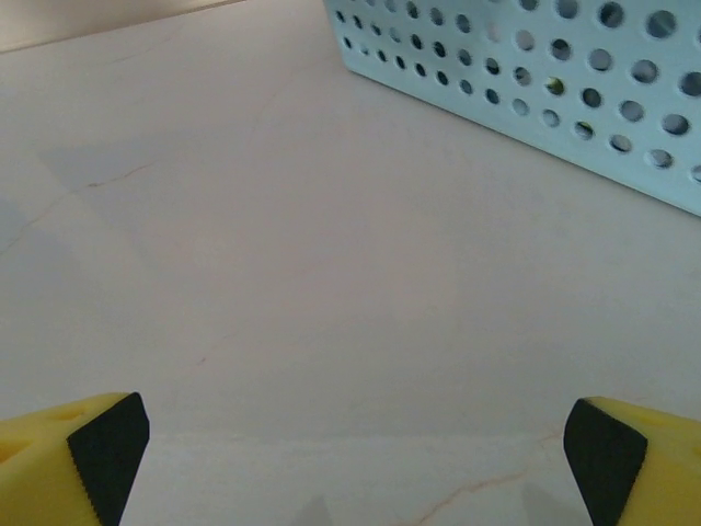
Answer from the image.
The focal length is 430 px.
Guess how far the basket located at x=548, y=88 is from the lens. I'd estimate 0.177 meters.
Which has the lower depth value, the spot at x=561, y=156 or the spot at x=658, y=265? Should be the spot at x=658, y=265.
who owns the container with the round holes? can't tell from the photo
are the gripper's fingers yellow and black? yes, they're yellow with black pads.
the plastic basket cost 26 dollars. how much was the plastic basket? it cost 26 dollars.
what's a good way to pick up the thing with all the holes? grip it by its rim
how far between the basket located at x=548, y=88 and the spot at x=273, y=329 0.151 meters or so.
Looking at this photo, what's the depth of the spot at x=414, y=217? 0.195 meters, roughly.
